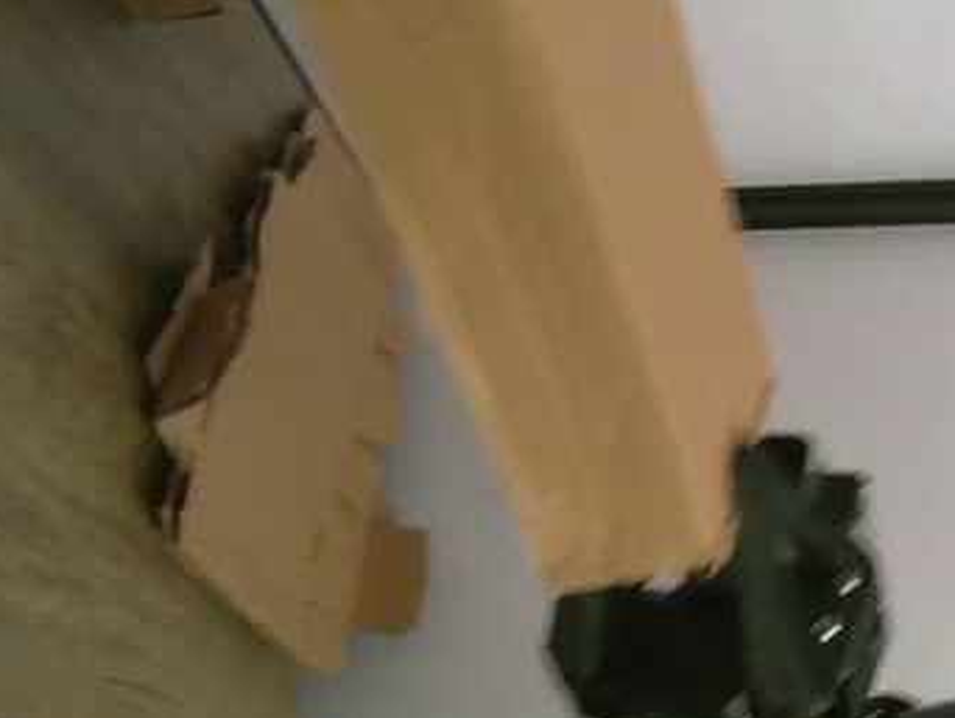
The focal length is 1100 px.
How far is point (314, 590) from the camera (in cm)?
79.4
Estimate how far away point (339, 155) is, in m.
0.857
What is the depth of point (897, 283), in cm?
93.8
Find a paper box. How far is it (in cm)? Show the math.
Position in the image: (277, 356)
Edges: (259, 200), (308, 667)
Size in pixels = √((308 − 259)² + (667 − 200)²) = 470 px
True size ≈ 31.9 cm
Depth = focal length × true size / size in pixels = 1100 × 31.9 / 470 = 74.7 cm
